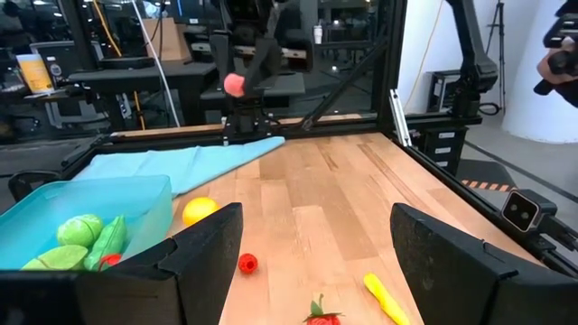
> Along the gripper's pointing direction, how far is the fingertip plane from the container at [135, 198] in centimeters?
30.9
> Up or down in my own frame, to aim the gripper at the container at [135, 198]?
down
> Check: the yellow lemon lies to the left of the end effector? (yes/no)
Yes
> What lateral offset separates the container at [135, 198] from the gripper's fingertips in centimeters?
left by 25.3
